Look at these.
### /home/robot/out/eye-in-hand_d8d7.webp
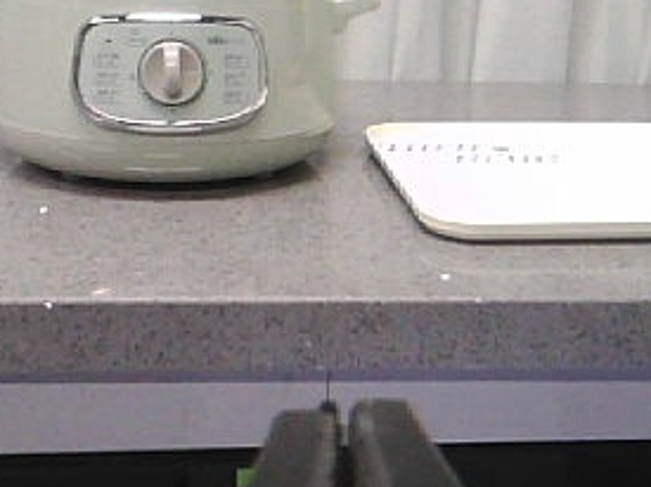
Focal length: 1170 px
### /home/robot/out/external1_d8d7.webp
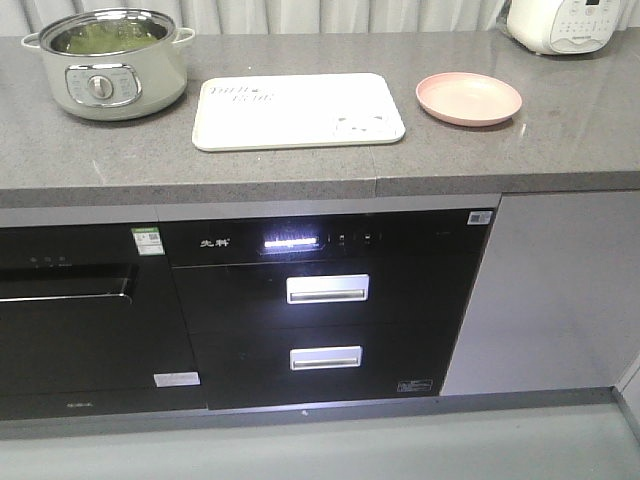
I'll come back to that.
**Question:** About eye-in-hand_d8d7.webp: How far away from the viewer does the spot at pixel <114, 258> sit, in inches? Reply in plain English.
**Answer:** Its depth is about 24.9 inches.

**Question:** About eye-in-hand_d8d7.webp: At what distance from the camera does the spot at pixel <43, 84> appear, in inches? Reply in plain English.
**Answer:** 28.6 inches from the camera.

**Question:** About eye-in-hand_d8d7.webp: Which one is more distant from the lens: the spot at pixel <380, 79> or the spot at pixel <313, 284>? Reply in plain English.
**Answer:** The spot at pixel <380, 79>.

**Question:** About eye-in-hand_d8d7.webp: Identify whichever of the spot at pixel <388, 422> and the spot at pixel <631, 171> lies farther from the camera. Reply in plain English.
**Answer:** It would be the spot at pixel <631, 171>.

